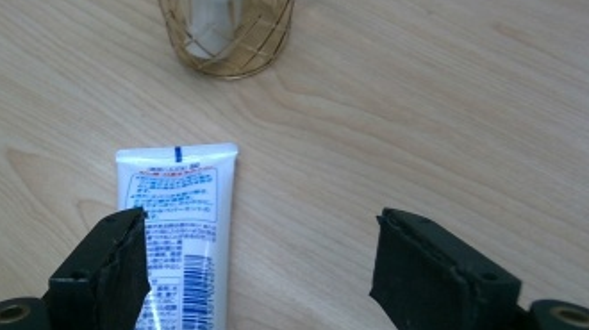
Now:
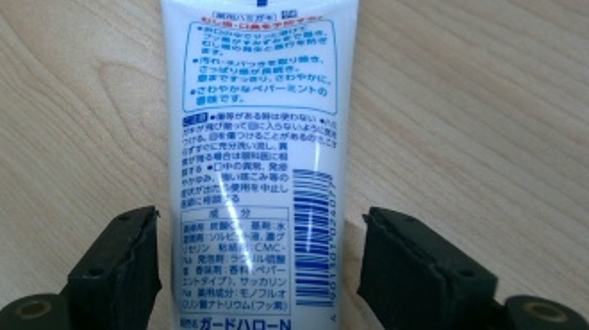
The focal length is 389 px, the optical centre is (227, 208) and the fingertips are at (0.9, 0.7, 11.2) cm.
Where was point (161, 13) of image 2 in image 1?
[117, 170]
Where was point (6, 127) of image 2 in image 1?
[13, 244]
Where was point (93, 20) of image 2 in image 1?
[76, 176]
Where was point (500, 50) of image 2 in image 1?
[329, 178]
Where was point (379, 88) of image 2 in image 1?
[255, 205]
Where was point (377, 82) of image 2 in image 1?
[253, 201]
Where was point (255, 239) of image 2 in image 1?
[159, 296]
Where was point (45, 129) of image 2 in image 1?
[39, 244]
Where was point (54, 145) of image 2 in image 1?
[45, 254]
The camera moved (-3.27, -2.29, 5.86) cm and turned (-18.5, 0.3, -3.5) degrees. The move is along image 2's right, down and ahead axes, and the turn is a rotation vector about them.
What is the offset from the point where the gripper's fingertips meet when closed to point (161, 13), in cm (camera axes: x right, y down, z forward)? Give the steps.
Match in image 1: (117, 170)
Lens distortion: small
Corrected for the turn = (117, 170) rotated by (18.5, -0.3, 3.5) degrees = (111, 26)
Parallax in x = 111 - 161 = -50 px
Pixels from centre = 111 - 227 = -116 px
Depth = (focal length * move right - pixels from centre * move ahead) / parallax = (389 * (-3.27) - (-116) * 5.86) / (-50) = (-1272.03 - (-679.76)) / (-50) = -592.27 / (-50) = 11.8 cm
Right of the camera = (x - centre x) * depth / focal length = (161 - 227) * 11.8 / 389 = -2.0 cm
Down from the camera = (y - centre y) * depth / focal length = (13 - 208) * 11.8 / 389 = -5.9 cm
Offset = (right, down, depth) - fingertips = (-2.0, -5.9, 11.8) - (0.9, 0.7, 11.2) = (-2.9, -6.6, 0.6) cm
Is that point where the fingertips would close? no
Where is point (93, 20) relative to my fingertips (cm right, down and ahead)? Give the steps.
Match in image 1: (76, 176)
Lens distortion: small
Corrected for the turn = (76, 176) rotated by (18.5, -0.3, 3.5) degrees = (67, 31)
Parallax in x = 67 - 93 = -26 px
Pixels from centre = 67 - 227 = -160 px
Depth = (focal length * move right - pixels from centre * move ahead) / parallax = (389 * (-3.27) - (-160) * 5.86) / (-26) = (-1272.03 - (-937.6)) / (-26) = -334.43 / (-26) = 12.9 cm
Right of the camera = (x - centre x) * depth / focal length = (93 - 227) * 12.9 / 389 = -4.4 cm
Down from the camera = (y - centre y) * depth / focal length = (20 - 208) * 12.9 / 389 = -6.2 cm
Offset = (right, down, depth) - fingertips = (-4.4, -6.2, 12.9) - (0.9, 0.7, 11.2) = (-5.3, -6.9, 1.7) cm
Is that point where the fingertips would close? no
